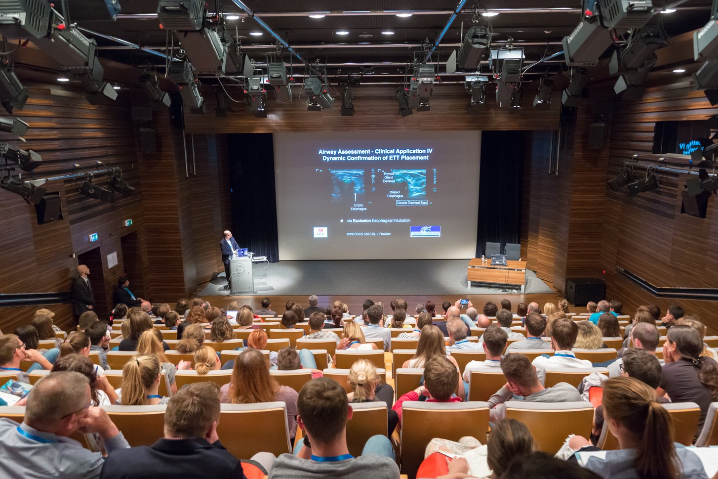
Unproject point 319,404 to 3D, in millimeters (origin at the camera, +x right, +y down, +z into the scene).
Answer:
(-160, 668, 2012)

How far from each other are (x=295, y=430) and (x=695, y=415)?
2364 mm

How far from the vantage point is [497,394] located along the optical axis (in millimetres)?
3085

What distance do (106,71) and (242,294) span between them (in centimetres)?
551

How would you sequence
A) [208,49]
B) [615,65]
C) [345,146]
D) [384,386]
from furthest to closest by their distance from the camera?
[345,146] → [615,65] → [208,49] → [384,386]

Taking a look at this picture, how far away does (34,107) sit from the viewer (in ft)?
25.4

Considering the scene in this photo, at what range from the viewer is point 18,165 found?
23.4ft

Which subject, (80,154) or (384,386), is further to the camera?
(80,154)

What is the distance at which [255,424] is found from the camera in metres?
2.76

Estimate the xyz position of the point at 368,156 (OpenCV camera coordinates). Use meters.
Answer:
(0.27, -2.23, 13.41)

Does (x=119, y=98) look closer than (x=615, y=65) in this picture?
No

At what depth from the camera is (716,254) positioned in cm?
711

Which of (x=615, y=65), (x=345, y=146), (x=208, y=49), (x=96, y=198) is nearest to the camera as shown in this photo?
(x=208, y=49)

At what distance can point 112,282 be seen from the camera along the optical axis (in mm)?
10093

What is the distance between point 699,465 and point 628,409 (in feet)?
1.51

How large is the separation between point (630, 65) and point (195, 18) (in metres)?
4.37

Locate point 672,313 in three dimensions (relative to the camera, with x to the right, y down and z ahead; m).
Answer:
(4.16, 0.98, 6.48)

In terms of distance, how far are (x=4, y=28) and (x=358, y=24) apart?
435 cm

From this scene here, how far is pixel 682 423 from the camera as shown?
2635mm

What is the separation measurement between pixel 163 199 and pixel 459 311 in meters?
7.19

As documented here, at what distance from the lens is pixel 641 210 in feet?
30.2

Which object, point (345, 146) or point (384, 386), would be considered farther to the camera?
point (345, 146)

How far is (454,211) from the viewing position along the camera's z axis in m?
13.8
